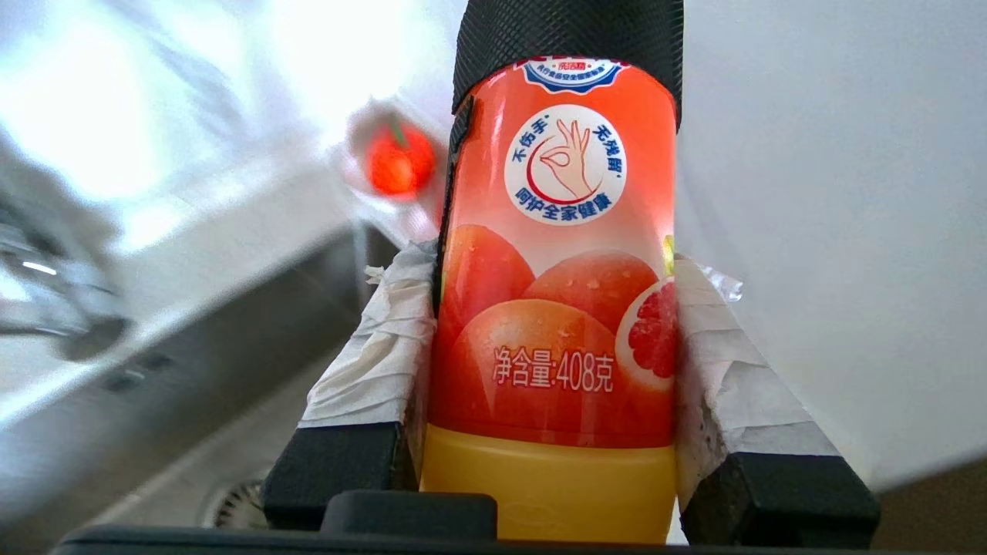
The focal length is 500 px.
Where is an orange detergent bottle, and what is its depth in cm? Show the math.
Pixel: (557, 344)
Edge pixels: (440, 295), (675, 302)
Size in the image = sqrt((675 - 440)^2 + (302 - 295)^2) = 235 px
Real size: about 5.0 cm
Depth = focal length * real size / size in the image = 500 * 5.0 / 235 = 10.6 cm
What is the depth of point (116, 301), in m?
0.426
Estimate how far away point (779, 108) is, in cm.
32.4
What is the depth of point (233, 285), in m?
0.474
